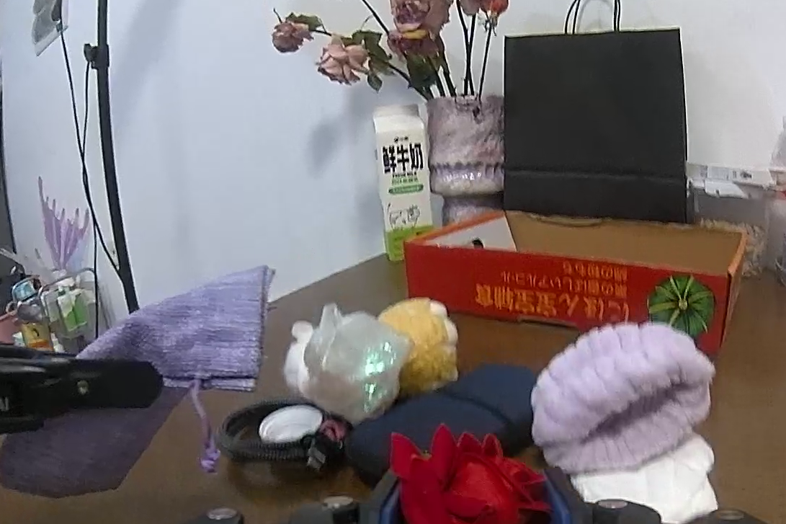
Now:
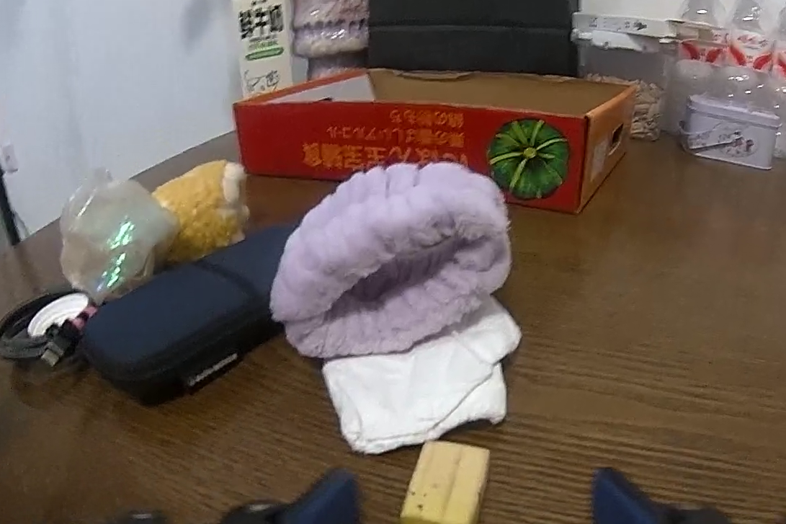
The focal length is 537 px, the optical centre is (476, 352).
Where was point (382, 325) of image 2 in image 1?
[622, 448]
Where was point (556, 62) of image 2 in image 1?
[672, 207]
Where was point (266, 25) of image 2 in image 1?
[407, 162]
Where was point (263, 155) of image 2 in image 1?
[436, 291]
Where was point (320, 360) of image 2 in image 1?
[570, 474]
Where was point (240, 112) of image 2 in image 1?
[410, 250]
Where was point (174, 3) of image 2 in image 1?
[301, 127]
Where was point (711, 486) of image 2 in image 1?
out of view
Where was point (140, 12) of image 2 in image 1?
[265, 131]
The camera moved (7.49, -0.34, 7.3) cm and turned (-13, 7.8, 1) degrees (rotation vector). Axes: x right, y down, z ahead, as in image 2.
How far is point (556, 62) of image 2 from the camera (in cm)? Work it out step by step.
In image 1: (672, 207)
Lens distortion: too large to triangulate
Depth by eye ~ 53.5 cm
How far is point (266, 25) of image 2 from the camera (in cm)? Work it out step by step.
In image 1: (407, 162)
Lens distortion: too large to triangulate
Depth by eye ~ 56.5 cm
